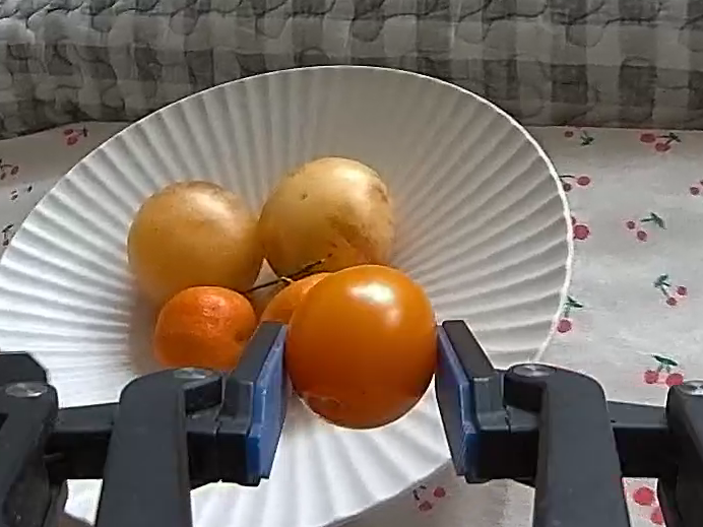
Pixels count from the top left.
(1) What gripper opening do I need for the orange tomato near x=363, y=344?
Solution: about 2.6 cm
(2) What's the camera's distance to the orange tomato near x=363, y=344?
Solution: about 12.7 cm
